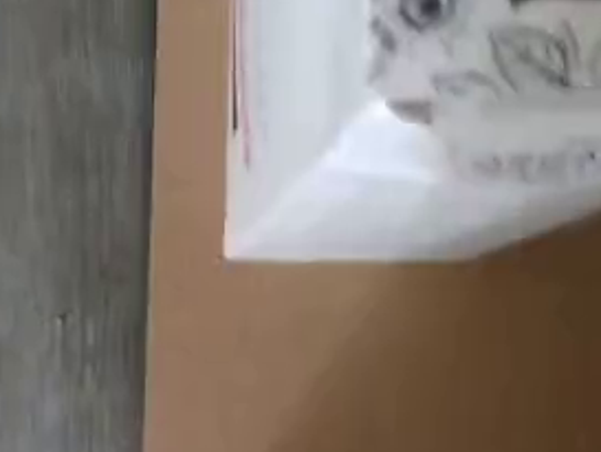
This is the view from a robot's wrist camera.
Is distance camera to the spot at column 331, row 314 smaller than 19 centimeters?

No

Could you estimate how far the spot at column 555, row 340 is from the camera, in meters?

Approx. 0.355 meters

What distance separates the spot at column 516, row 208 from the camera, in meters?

Approx. 0.239 meters

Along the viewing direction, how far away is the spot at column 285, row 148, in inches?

Approx. 9.5 inches

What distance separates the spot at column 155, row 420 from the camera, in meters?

Approx. 0.339 meters

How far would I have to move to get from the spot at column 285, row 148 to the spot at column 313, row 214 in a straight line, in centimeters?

Approx. 2.5 centimeters

